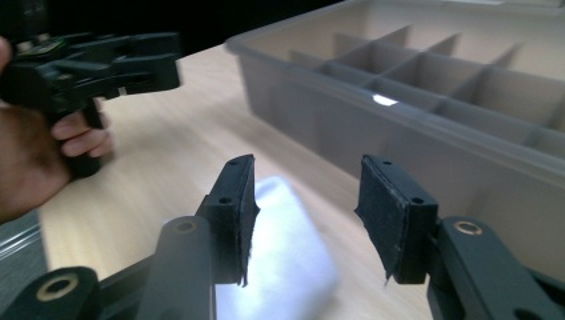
how far away is the cloth seen at (287, 260) from the camera in this shot
(1) 87 cm
(2) 51 cm
(3) 18 cm
(4) 30 cm
=> 3
If I'm looking through this camera, how far away is the spot at pixel (223, 199)?
(1) 15 cm
(2) 11 cm
(3) 5 cm
(4) 7 cm
=> 4
Looking at this photo, what's the depth of the spot at pixel (536, 71)?
(1) 14 cm
(2) 54 cm
(3) 27 cm
(4) 108 cm
=> 3
What's the 3D distance the spot at pixel (333, 36) to the cloth seen at (287, 260)?
(1) 75 cm
(2) 28 cm
(3) 122 cm
(4) 46 cm
=> 2
Which is closer: the spot at pixel (468, 23), the spot at pixel (444, 234)?
(1) the spot at pixel (444, 234)
(2) the spot at pixel (468, 23)
=> 1
From where the camera stands, is the spot at pixel (495, 107) or the spot at pixel (333, 36) closer?
(1) the spot at pixel (495, 107)
(2) the spot at pixel (333, 36)
=> 1
From the spot at pixel (536, 71), how far is the spot at pixel (468, 23)?
(1) 14 cm
(2) 8 cm
=> 2
I'd like to know the distance between the spot at pixel (495, 107) and the spot at pixel (223, 199).
(1) 14 cm
(2) 28 cm
=> 2
